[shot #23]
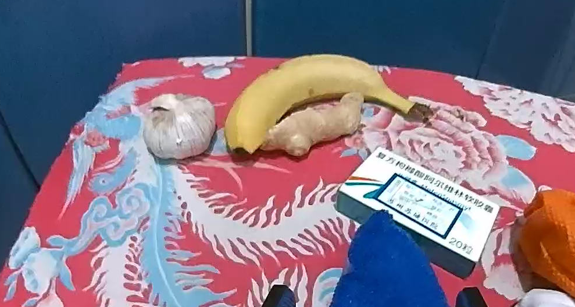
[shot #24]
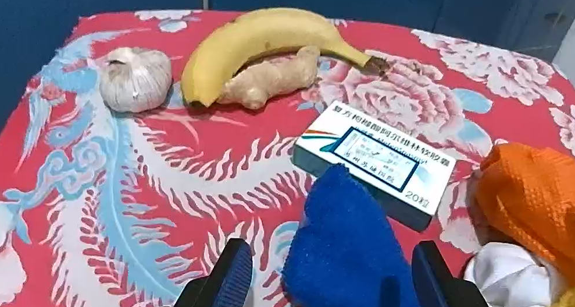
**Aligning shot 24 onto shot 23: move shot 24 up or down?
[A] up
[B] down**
[B] down

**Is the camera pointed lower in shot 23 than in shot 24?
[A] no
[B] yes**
[A] no

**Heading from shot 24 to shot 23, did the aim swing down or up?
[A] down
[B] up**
[B] up

